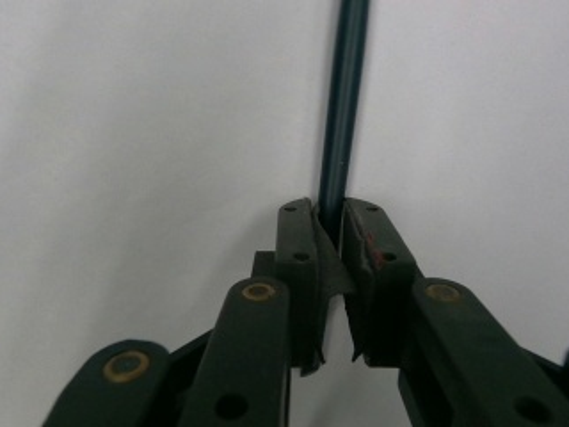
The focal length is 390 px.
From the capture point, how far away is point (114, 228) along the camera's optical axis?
0.107 metres

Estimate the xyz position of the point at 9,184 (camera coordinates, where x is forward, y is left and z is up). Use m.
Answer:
(0.107, 0.076, 0.008)

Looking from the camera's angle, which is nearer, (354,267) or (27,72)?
(354,267)

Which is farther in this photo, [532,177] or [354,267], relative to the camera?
[532,177]

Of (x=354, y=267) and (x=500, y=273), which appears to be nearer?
(x=354, y=267)

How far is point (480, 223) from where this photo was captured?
0.108 meters

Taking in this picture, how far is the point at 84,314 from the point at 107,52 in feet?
0.238

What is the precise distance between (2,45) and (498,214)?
0.469 ft

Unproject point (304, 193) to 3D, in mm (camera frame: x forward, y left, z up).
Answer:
(101, -5, 5)

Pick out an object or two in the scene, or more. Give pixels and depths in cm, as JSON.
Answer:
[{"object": "slim brush", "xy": [344, 107], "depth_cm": 10.2}]

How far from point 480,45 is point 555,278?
69 millimetres

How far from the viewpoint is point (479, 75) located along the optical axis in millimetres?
104

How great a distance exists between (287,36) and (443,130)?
0.049 m

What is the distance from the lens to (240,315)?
0.208 feet

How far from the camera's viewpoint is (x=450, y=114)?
0.105m

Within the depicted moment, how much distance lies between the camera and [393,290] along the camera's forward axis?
0.073 m

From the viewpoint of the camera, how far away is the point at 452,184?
0.350 ft

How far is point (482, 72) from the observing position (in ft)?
0.339
